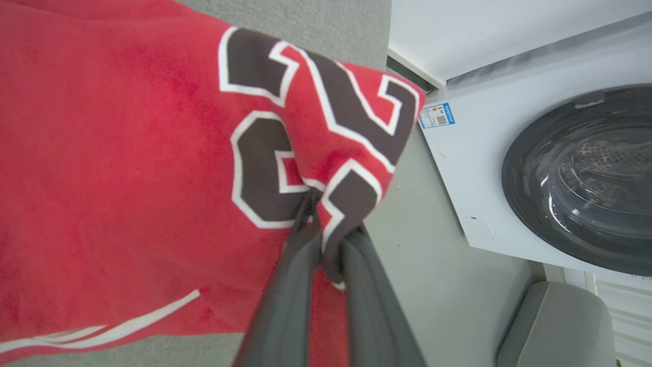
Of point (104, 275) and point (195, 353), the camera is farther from point (195, 353).
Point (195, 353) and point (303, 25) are 27.0 cm apart.
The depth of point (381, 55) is 28.9 cm.
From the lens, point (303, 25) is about 21.4 cm away.
